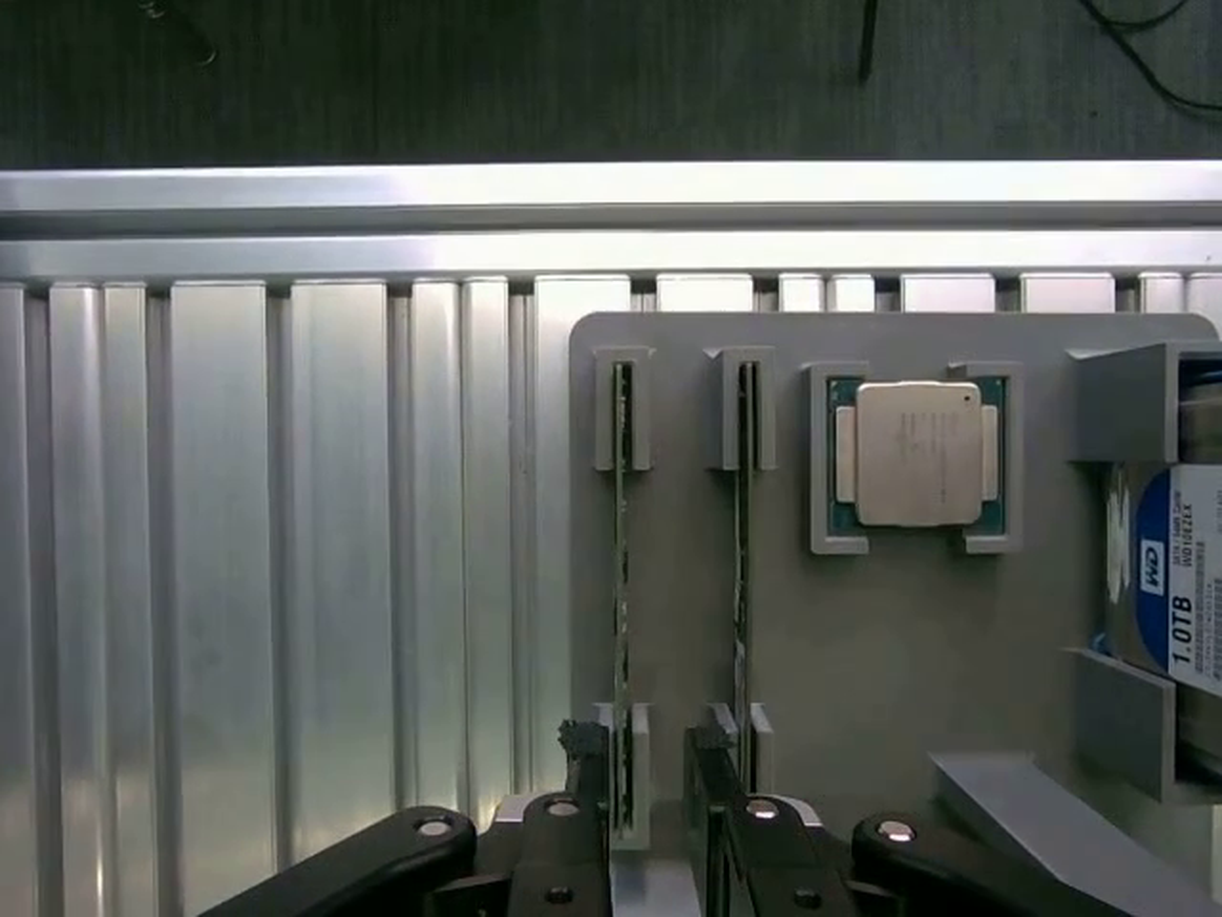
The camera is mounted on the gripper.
Weighing the flat grey plastic holder plate against the blue-and-white-labelled hard drive for camera distance, the nearer is the blue-and-white-labelled hard drive.
A string stretched from the ribbed aluminium table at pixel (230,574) to the blue-and-white-labelled hard drive at pixel (1173,593) would measure 0.282 metres.
The ribbed aluminium table has a depth from the camera of 0.244 metres.
The camera is separated from the square silver-lidded processor chip by 0.223 metres.
The direct distance between the flat grey plastic holder plate at pixel (898,671) and the square silver-lidded processor chip at pixel (919,453) works out to 0.070 metres.
